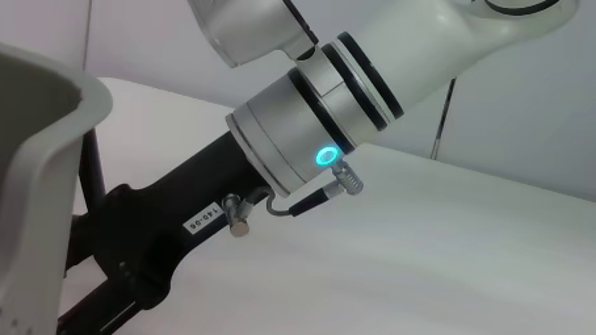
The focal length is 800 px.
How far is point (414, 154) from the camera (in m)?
0.832
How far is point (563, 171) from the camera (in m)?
0.820
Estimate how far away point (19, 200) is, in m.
0.220
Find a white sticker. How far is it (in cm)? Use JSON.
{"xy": [212, 212], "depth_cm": 41.9}
